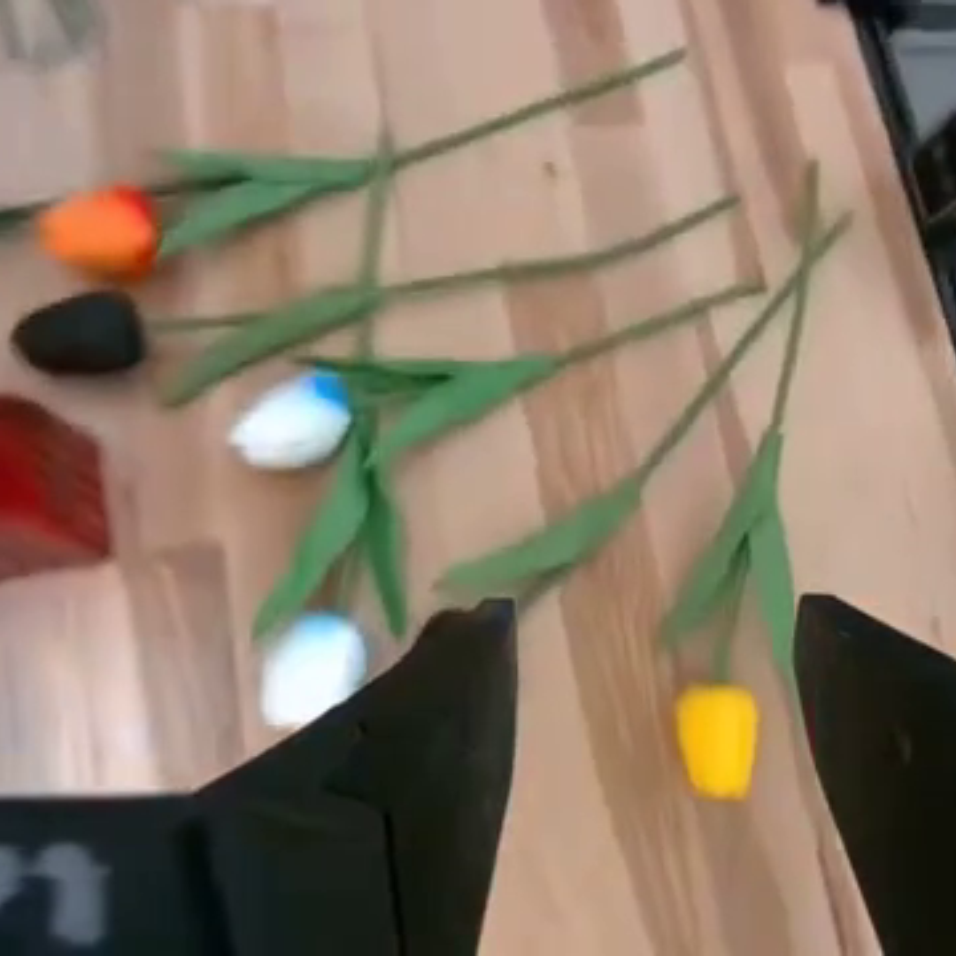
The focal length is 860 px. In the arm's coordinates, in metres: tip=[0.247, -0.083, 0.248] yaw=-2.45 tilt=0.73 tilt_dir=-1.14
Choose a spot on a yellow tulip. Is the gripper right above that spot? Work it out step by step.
Yellow tulip: pixel (715, 736)
Where the gripper would land: (467, 750)
Error right in the image ≈ 0.094 m
Error up in the image ≈ 0.005 m
Image right, in the arm's axes = (cos(yaw), sin(yaw)) = (cos(-2.45), sin(-2.45)) = (-0.770, -0.638)
Image up, in the arm's axes = (-sin(yaw), cos(yaw)) = (0.638, -0.770)
Move = error right × image right + error up × image up = 0.094 × (-0.770, -0.638) + 0.005 × (0.638, -0.770) = (-0.069, -0.064) m
New position = tip + move = (0.247, -0.083) + (-0.069, -0.064) = (0.178, -0.147) m
Length of the move = √((-0.069)² + (-0.064)²) = 0.094 m
Lined up (within 0.02 m)? 0.094 ≥ 0.02, so no
